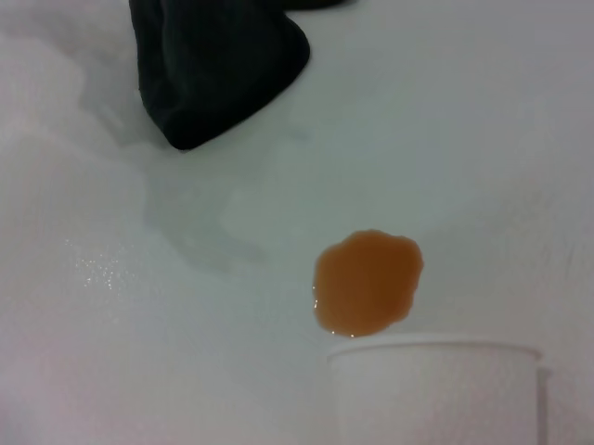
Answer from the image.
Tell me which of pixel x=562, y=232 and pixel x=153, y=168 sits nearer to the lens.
pixel x=562, y=232
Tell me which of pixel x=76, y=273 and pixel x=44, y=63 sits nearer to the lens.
pixel x=76, y=273
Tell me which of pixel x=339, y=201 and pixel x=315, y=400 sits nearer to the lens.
pixel x=315, y=400
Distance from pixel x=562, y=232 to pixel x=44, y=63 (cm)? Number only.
30.8
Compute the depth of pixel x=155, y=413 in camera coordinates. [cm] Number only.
23.3
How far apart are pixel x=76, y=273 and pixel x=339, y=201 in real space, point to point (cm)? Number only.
13.1
